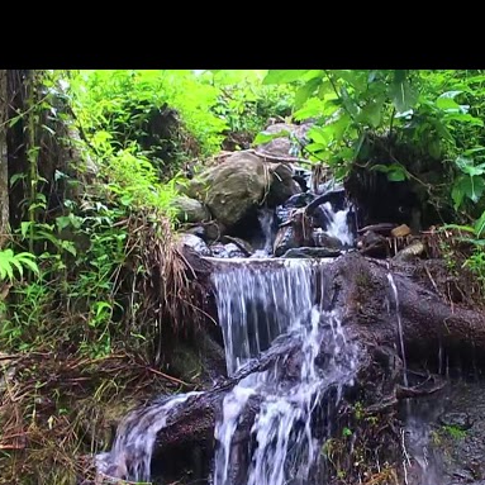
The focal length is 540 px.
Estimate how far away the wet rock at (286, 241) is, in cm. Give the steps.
Edges: (282, 226), (282, 255)
Actual span ≈ 28.9 cm
Apparent span = 255 - 226 = 29 px
Depth = focal length · actual span / apparent span = 540 · 28.9 / 29 = 538.1 cm
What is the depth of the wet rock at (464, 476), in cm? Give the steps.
Edges: (452, 473), (476, 479)
Actual span ≈ 15.8 cm
Apparent span = √((476 - 452)² + (479 - 473)²) = 25 px
Depth = focal length · actual span / apparent span = 540 · 15.8 / 25 = 341.3 cm
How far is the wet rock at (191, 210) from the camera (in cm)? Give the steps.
Edges: (173, 204), (210, 217)
Actual span ≈ 40.1 cm
Apparent span = √((210 - 173)² + (217 - 204)²) = 39 px
Depth = focal length · actual span / apparent span = 540 · 40.1 / 39 = 555.2 cm
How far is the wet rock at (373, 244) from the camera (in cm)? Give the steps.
Edges: (357, 244), (389, 244)
Actual span ≈ 25.6 cm
Apparent span = 389 - 357 = 32 px
Depth = focal length · actual span / apparent span = 540 · 25.6 / 32 = 432.0 cm
